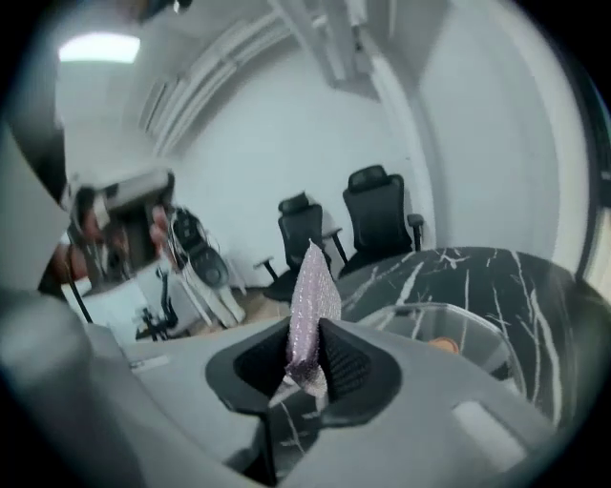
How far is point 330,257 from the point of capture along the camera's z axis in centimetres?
137.8

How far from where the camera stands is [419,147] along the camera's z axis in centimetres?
57.4

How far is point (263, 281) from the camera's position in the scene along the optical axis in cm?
211.7

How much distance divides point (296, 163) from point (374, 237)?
102.1cm

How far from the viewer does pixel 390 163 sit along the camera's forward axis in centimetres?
101.0

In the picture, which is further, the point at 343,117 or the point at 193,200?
the point at 193,200

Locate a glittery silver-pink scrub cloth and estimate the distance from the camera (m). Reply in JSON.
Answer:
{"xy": [313, 286], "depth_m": 0.110}

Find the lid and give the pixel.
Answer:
(449, 323)

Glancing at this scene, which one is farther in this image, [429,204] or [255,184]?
[255,184]

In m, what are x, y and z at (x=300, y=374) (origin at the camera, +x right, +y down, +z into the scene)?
(-0.005, 0.086, 0.077)

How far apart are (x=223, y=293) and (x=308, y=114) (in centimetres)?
214.5

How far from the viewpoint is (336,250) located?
1.352 meters

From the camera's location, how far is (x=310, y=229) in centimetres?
136.5

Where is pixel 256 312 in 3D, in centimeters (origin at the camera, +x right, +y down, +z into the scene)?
(-65.6, 86.0, 168.9)

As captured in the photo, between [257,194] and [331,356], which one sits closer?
[331,356]

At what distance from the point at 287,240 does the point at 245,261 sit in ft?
3.181

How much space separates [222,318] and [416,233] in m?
2.137

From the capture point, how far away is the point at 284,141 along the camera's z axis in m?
1.257

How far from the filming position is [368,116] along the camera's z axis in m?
0.933
